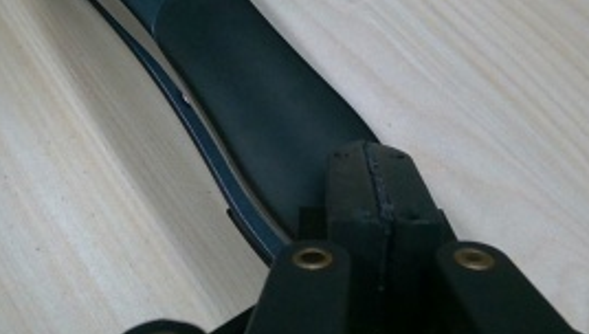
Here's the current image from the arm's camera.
Estimate how far from the lens point x=530, y=69 is.
[A] 438 millimeters [B] 211 millimeters [C] 631 millimeters [D] 304 millimeters
B
In this picture, how far from the camera is point x=225, y=284?
[A] 391 millimeters [B] 91 millimeters [C] 809 millimeters [D] 189 millimeters
D
between point x=207, y=247 and point x=350, y=176 which is further from camera
[A] point x=207, y=247 [B] point x=350, y=176
A
distance camera point x=141, y=64
[A] 121 millimeters [B] 217 millimeters [C] 392 millimeters
B
which of point x=82, y=115 and point x=212, y=38 does the camera see from farther away
[A] point x=82, y=115 [B] point x=212, y=38
A
Taking depth into account, what's the distance between point x=207, y=247 and point x=225, y=284? Roughly is fine.
16 millimeters
